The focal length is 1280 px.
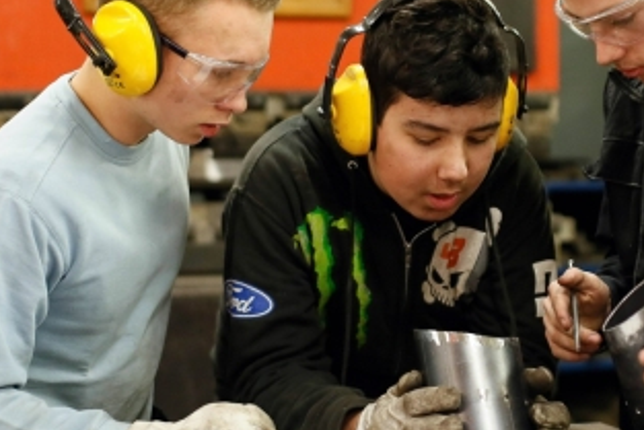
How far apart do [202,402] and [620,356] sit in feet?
7.25

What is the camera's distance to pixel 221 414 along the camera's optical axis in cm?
164

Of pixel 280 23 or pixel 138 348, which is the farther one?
pixel 280 23

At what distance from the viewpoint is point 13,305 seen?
1.64 meters

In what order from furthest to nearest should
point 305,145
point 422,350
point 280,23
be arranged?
point 280,23
point 305,145
point 422,350

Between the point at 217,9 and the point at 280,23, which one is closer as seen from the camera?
the point at 217,9

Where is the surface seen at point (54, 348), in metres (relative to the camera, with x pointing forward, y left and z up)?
(1.76, 0.36, -0.18)

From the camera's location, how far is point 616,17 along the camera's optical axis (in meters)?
1.69

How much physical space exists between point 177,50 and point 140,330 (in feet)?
1.32

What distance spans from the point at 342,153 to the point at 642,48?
1.58 ft

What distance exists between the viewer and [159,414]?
2.06 metres

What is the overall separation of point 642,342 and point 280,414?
539mm

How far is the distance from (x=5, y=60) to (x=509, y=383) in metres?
2.50

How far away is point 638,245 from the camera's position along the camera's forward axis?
73.6 inches

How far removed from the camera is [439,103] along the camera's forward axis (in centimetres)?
178

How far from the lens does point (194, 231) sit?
3740 mm

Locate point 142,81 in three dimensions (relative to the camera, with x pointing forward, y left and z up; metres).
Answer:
(1.72, 0.24, 0.18)

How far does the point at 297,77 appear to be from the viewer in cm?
384

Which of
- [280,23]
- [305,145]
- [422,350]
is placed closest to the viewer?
[422,350]

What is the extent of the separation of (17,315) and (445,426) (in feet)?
1.82

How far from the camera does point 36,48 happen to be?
371cm

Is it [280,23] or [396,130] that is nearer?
[396,130]

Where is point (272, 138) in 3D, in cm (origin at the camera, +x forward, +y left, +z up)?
(195, 7, 12)
